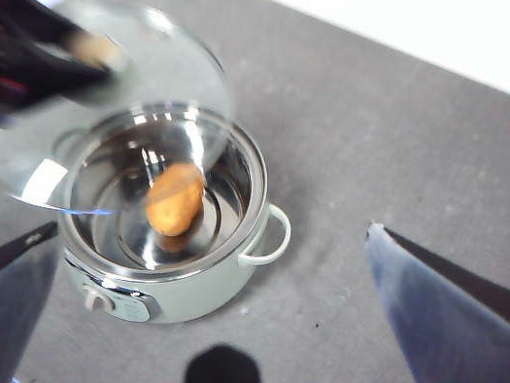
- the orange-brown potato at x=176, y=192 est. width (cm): 6.2
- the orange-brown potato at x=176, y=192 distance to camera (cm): 51.3
